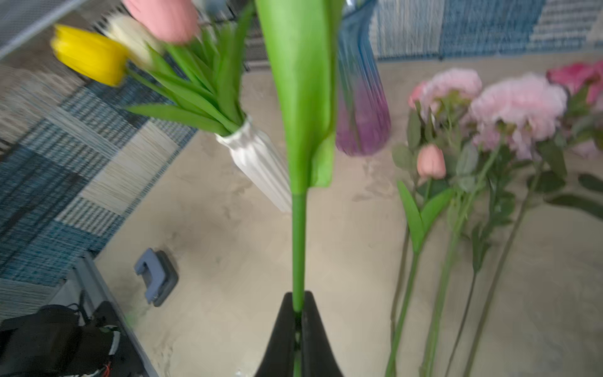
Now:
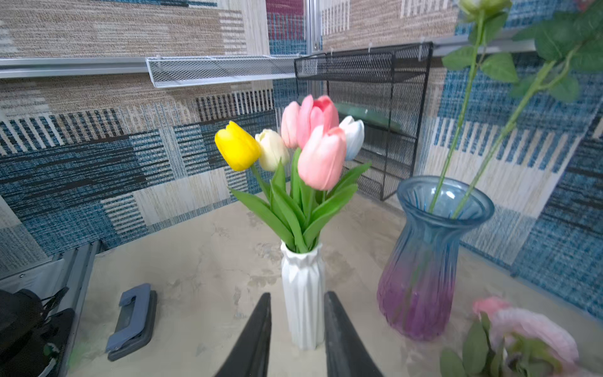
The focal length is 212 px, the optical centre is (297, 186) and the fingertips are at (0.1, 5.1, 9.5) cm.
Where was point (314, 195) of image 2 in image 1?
[195, 57]
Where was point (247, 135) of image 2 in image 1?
[91, 34]
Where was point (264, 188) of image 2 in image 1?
[155, 87]
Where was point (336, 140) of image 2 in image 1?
out of view
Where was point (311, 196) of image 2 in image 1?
[193, 60]
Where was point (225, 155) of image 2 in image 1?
[83, 71]
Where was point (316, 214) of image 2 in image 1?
[217, 80]
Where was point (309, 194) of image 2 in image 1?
[190, 59]
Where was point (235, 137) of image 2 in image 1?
[75, 41]
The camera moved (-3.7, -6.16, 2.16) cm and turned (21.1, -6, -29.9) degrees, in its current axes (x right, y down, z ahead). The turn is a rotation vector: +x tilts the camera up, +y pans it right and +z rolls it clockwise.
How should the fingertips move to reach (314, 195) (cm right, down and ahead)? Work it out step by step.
Same point in image 1: (195, 57)
Lens distortion: small, but non-square pixels can throw off triangulation
Depth by eye ≈ 20.5 cm
Right of the camera = (x - centre x) × depth / focal length = (314 - 297) × 20.5 / 212 = 1.6 cm
Down from the camera = (y - centre y) × depth / focal length = (195 - 186) × 20.5 / 212 = 0.9 cm
From the fingertips = (right, down, depth) - fingertips = (1.6, 0.9, 20.5) - (0.1, 5.1, 9.5) = (1.5, -4.2, 11.0) cm
Is that point where the fingertips would close? no
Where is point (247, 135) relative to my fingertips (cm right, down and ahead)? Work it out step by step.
Same point in image 1: (91, 34)
Lens distortion: small
Corrected for the turn = (91, 34) rotated by (-21.1, 6, 29.9) degrees = (222, 82)
Parallax in y = 82 - 135 = -53 px
Pixels from centre = 82 - 186 = -104 px
Depth = (focal length × move down - pixels from centre × move ahead) / parallax = (212 × (-6.16) - (-104) × 2.16) / (-53) = (-1305.92 - (-224.64)) / (-53) = -1081.28 / (-53) = 20.4 cm
Right of the camera ≈ -4.9 cm
Down from the camera ≈ -4.6 cm
From the fingertips = (right, down, depth) - fingertips = (-4.9, -4.6, 20.4) - (0.1, 5.1, 9.5) = (-5.0, -9.7, 10.9) cm
Is that point where the fingertips would close? no
